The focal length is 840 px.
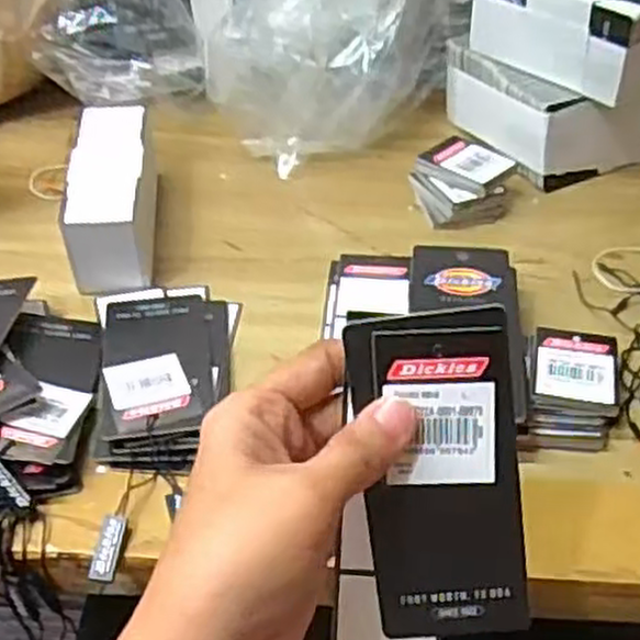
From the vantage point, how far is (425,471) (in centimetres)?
26.2

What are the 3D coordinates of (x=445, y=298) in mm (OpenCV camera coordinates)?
(61, -9, 417)

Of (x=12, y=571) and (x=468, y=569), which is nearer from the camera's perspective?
(x=468, y=569)

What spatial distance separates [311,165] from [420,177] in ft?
0.25

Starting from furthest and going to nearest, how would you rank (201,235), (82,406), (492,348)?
(201,235), (82,406), (492,348)

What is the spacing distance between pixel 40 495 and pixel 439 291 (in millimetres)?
208

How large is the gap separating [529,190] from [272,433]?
0.34 m

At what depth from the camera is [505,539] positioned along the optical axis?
263 mm

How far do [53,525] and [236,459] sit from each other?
0.14 meters

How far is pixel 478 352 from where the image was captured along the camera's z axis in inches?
10.03

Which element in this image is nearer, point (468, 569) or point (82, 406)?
point (468, 569)

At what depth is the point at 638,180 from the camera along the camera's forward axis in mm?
545

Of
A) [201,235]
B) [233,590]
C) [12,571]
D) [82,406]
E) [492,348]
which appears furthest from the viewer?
[201,235]

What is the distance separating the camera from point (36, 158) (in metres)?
0.56

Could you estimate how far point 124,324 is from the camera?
429mm

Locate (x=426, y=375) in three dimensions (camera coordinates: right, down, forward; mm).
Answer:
(33, 18, 257)

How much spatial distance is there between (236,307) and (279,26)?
0.21 m

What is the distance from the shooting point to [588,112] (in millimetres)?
526

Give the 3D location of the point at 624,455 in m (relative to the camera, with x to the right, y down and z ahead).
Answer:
(0.136, 0.060, 0.368)

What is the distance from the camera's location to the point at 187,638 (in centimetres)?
21.5

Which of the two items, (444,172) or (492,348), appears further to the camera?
(444,172)

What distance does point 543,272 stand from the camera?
46.8 centimetres

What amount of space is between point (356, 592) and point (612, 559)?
4.56 inches
